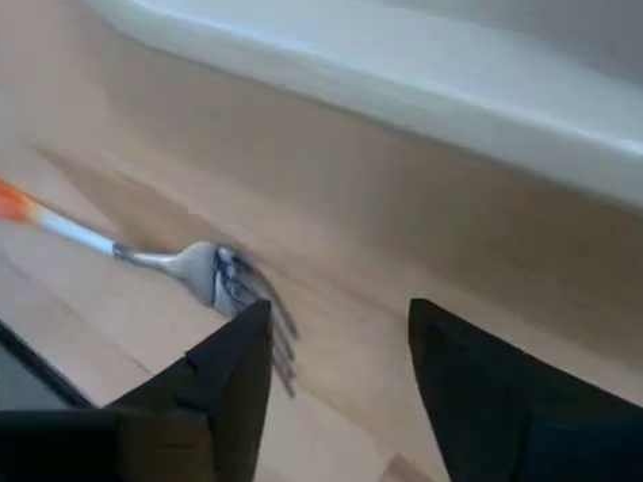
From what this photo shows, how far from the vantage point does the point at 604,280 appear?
95 mm

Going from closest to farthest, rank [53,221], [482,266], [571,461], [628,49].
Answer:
[571,461] < [628,49] < [482,266] < [53,221]

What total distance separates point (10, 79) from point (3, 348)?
0.549 ft

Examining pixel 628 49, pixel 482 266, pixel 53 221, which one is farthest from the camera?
pixel 53 221

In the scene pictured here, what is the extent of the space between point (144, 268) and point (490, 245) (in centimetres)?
12.7

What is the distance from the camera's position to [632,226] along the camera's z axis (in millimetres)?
90

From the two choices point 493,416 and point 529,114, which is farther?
point 529,114

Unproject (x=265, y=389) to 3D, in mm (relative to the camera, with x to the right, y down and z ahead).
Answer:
(-12, 31, 93)

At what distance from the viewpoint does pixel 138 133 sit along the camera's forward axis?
15.0 cm

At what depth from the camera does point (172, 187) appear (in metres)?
0.15

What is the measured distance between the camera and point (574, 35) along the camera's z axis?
0.280 ft

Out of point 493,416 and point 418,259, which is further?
point 418,259

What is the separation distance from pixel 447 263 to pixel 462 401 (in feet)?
0.13

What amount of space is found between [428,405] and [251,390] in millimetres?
40

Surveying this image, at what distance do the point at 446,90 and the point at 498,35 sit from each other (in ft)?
0.05

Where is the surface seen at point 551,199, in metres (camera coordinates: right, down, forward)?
(0.049, -0.009, 0.096)

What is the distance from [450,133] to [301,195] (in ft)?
0.15

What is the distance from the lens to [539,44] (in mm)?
88

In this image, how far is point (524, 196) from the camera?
9.8 cm

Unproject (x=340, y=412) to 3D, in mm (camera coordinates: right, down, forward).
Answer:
(6, 55, 141)

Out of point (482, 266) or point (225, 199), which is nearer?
point (482, 266)

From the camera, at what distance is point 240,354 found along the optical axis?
0.240 ft

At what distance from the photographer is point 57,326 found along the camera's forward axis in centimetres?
21.6
